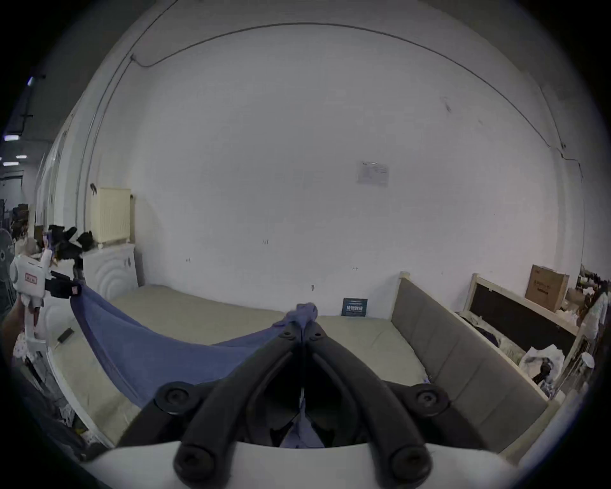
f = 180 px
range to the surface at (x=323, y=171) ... 1.095 meters
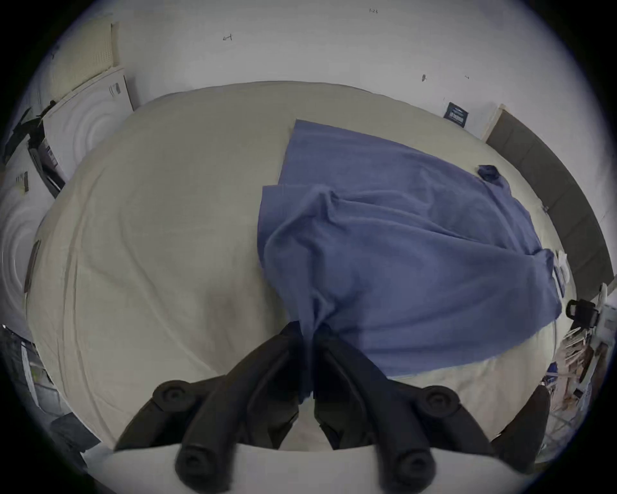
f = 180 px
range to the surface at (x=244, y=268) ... 0.139 meters
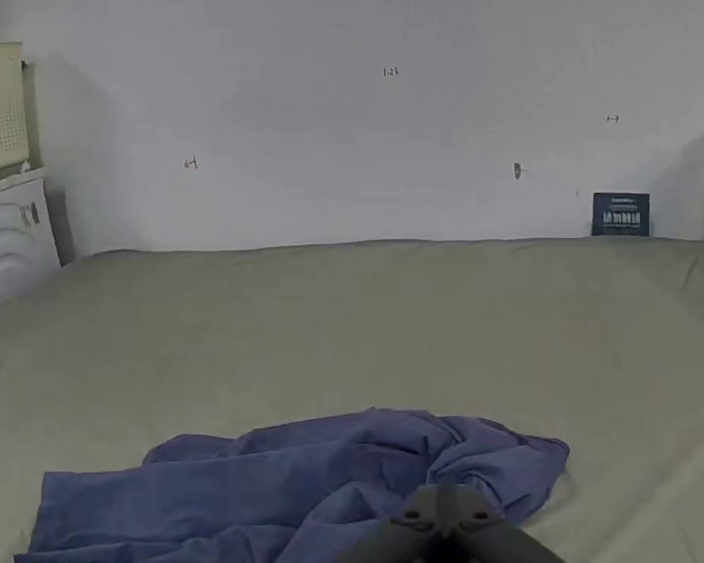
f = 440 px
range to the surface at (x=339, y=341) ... 0.665 meters
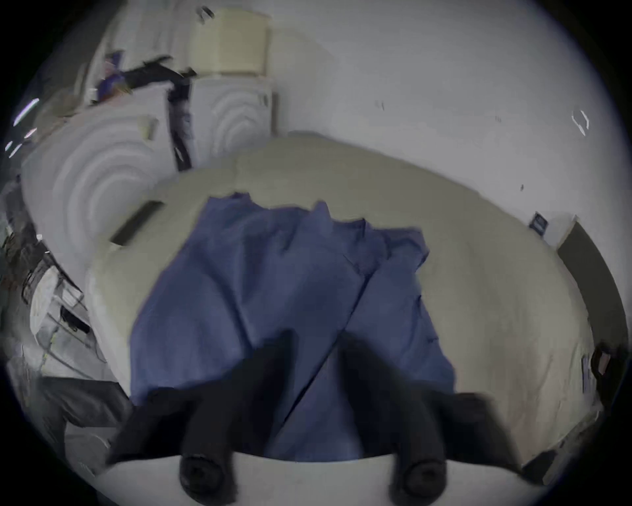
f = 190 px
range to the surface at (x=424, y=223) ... 0.373 meters
